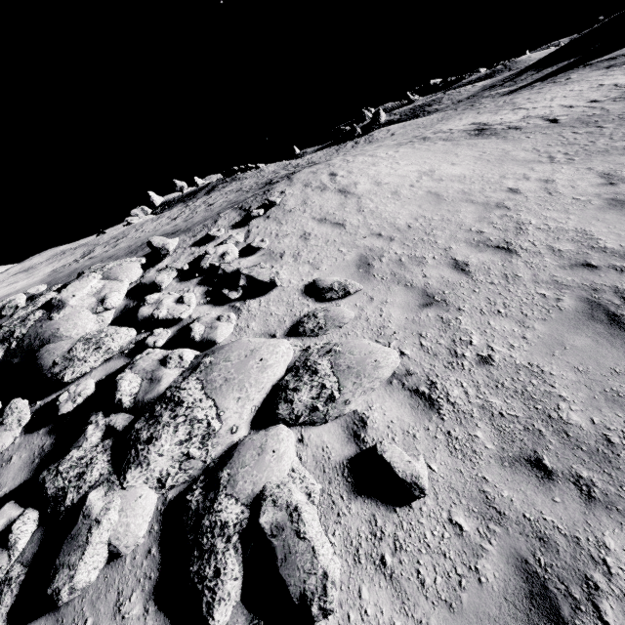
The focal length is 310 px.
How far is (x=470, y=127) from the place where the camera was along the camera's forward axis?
1980cm

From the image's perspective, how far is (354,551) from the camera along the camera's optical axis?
10.7 feet

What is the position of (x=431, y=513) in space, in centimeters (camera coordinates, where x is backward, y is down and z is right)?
(-338, 217, 128)

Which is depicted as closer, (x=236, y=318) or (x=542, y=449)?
(x=542, y=449)

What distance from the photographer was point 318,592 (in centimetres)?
287

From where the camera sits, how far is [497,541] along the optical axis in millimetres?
3074

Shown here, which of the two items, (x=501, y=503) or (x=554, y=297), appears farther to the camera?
(x=554, y=297)

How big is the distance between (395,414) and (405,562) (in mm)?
1631

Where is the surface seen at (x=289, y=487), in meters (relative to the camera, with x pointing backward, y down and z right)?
(-3.68, 2.06, -0.27)

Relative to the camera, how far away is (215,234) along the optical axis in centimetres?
966

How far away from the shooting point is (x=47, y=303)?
26.6 ft

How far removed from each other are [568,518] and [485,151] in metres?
13.4

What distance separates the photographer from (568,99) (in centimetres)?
1802

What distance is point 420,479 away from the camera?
3506mm

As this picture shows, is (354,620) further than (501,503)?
No

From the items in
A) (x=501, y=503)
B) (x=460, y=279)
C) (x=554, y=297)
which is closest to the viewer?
(x=501, y=503)

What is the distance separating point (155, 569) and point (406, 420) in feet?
11.2

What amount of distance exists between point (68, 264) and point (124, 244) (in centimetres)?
373

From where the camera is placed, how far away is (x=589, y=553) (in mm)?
2824

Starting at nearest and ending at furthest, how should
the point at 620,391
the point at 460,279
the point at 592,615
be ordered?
the point at 592,615 < the point at 620,391 < the point at 460,279

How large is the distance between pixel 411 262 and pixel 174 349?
17.4 ft

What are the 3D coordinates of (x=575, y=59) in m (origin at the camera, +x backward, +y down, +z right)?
(-33.31, -27.01, 28.06)

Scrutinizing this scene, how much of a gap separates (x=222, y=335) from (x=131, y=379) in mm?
1661
